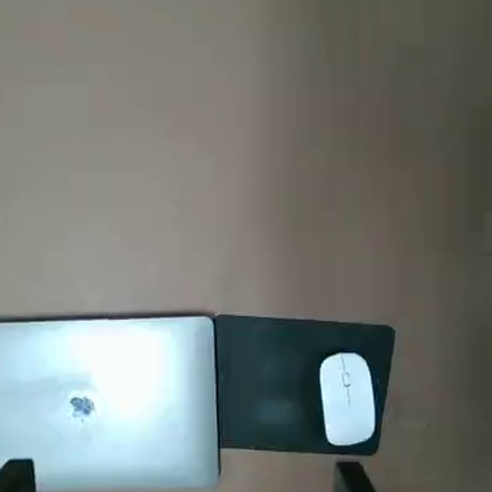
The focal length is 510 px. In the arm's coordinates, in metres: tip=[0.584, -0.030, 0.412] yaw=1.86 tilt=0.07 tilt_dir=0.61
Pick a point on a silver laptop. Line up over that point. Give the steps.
Silver laptop: pixel (106, 399)
Spot straight below the gripper: (205, 276)
Offset right in the image ≈ -0.115 m
Offset up in the image ≈ -0.141 m
Image right, in the arm's axes = (cos(yaw), sin(yaw)) = (cos(1.86), sin(1.86)) = (-0.285, 0.958)
Image up, in the arm's axes = (-sin(yaw), cos(yaw)) = (-0.958, -0.285)
Move = offset right · image right + offset up · image up = -0.115 · (-0.285, 0.958) + (-0.141) · (-0.958, -0.285) = (0.168, -0.070) m
Goal = tip + move = (0.584, -0.030) + (0.168, -0.070) = (0.752, -0.100) m
Length of the move = √(0.168² + (-0.070)²) = 0.182 m
Lined up before the move (within 0.02 m)? 0.182 ≥ 0.02, so no
